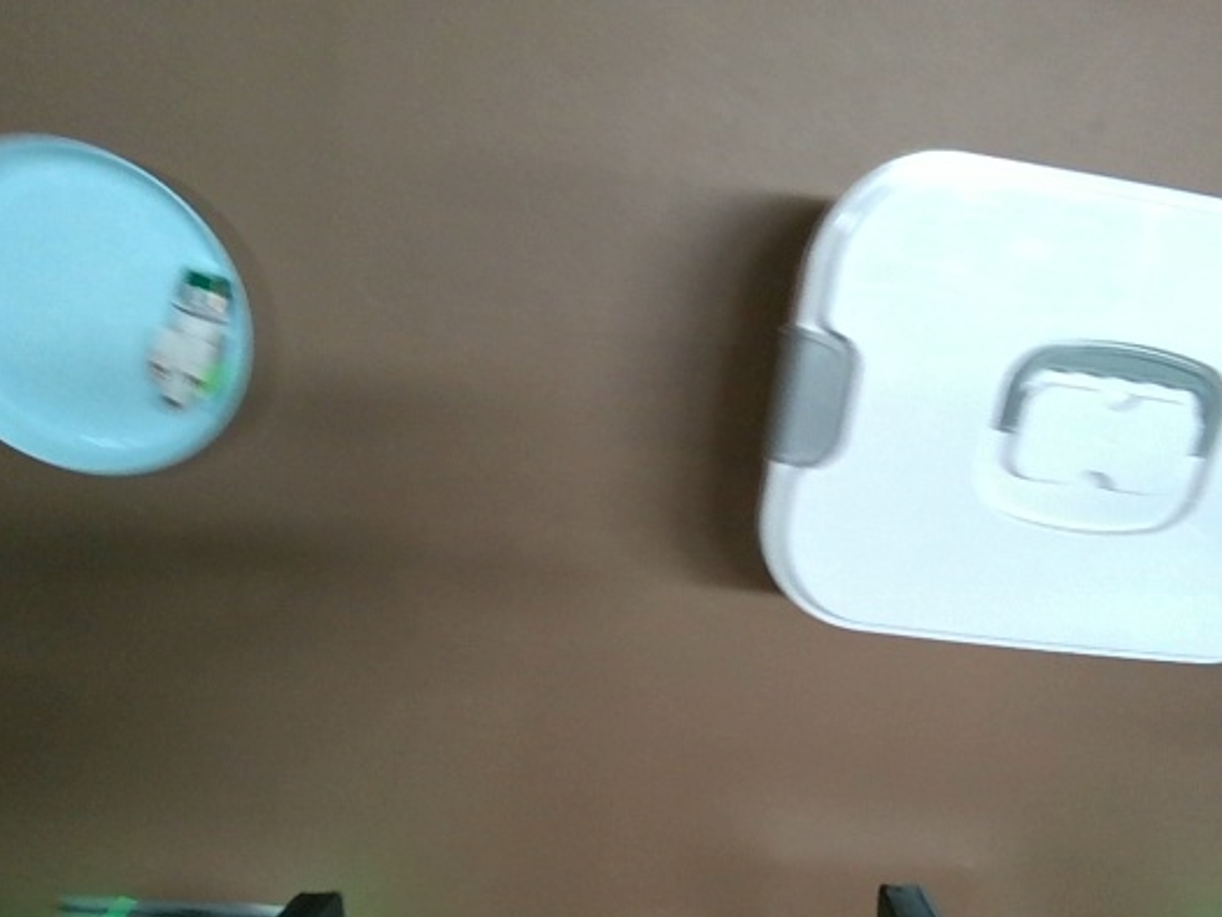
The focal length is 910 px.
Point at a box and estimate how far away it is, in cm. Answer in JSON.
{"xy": [1085, 408], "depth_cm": 45.4}
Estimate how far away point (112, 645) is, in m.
0.606
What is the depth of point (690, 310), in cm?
56.8
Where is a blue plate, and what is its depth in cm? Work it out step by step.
Position in the image: (61, 303)
Edge pixels: (87, 145), (87, 473)
Size in pixels = 473 − 145 = 328 px
Actual size ≈ 18.7 cm
Depth = focal length × actual size ÷ size in pixels = 910 × 18.7 ÷ 328 = 51.9 cm
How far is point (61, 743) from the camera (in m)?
0.627
